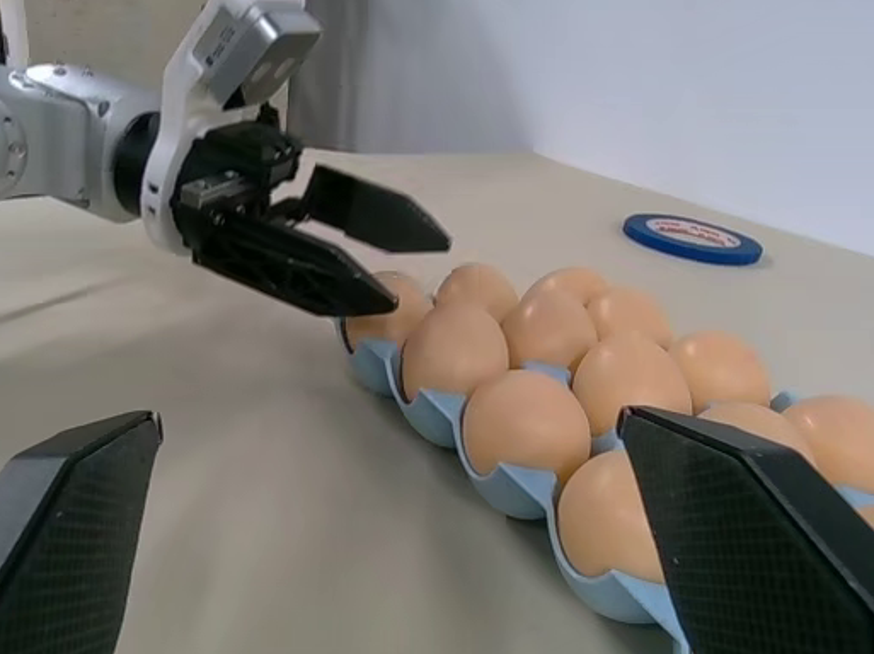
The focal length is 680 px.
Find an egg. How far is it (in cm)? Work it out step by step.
Location: (523, 418)
Edges: (462, 418), (587, 429)
Size in pixels = √((587 - 462)² + (429 - 418)²) = 125 px
Physical size ≈ 4.3 cm
Distance from the camera = focal length × physical size / size in pixels = 680 × 4.3 / 125 = 23.4 cm
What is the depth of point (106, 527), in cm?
8.1
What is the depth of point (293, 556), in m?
0.21
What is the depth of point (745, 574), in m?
0.07
